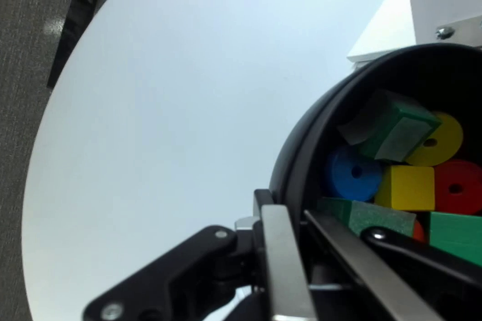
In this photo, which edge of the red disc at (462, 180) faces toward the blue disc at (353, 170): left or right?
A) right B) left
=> B
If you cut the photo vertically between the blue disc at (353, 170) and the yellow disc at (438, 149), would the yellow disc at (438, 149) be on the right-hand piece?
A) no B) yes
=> B
